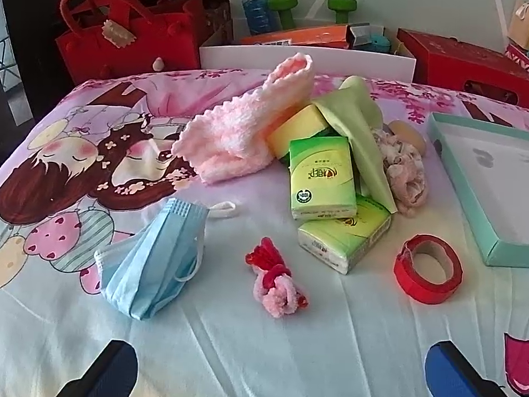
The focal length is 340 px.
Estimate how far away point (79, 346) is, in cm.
20.6
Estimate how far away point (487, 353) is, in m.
0.200
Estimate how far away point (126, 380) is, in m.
0.097
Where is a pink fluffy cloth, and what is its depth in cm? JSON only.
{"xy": [223, 143], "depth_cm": 29.5}
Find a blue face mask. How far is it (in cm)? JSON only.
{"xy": [146, 268], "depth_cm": 21.3}
